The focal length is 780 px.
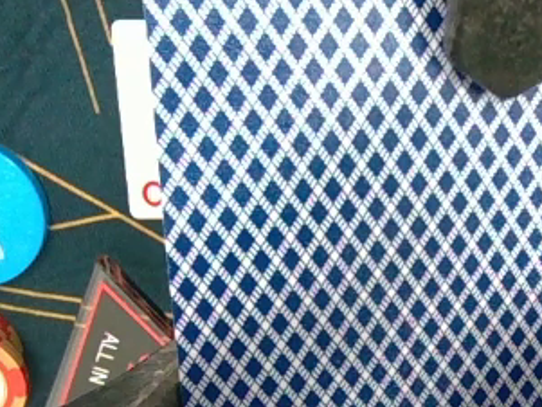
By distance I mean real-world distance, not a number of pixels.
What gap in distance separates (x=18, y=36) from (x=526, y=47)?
0.196m

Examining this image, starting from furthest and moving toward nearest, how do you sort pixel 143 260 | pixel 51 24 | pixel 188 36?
1. pixel 143 260
2. pixel 51 24
3. pixel 188 36

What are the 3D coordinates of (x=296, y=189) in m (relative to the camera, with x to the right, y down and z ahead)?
(0.004, -0.002, 0.104)

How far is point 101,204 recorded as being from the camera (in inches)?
10.45

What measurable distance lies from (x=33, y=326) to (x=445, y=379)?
0.201 metres

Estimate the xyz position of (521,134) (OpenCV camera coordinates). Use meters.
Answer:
(0.034, -0.010, 0.103)

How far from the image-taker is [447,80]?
10.1 cm

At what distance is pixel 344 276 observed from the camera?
0.107m

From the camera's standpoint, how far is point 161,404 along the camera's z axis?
0.106 m

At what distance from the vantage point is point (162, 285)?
10.71 inches

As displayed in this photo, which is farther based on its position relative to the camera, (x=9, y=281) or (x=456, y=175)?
(x=9, y=281)

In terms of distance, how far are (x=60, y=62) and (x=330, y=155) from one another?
168 mm

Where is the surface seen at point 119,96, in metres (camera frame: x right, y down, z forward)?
(-0.044, -0.032, 0.252)

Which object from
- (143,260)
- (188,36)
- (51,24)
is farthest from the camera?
(143,260)

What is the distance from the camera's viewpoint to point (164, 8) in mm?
97

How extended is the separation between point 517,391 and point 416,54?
52 millimetres

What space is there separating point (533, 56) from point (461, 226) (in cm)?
2.8

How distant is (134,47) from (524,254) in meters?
0.167

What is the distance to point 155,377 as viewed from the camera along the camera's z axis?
0.116 m

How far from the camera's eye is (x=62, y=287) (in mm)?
276

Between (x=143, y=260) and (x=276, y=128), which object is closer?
(x=276, y=128)

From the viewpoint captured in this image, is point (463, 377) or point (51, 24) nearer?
point (463, 377)

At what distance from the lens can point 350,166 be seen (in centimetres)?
10.3
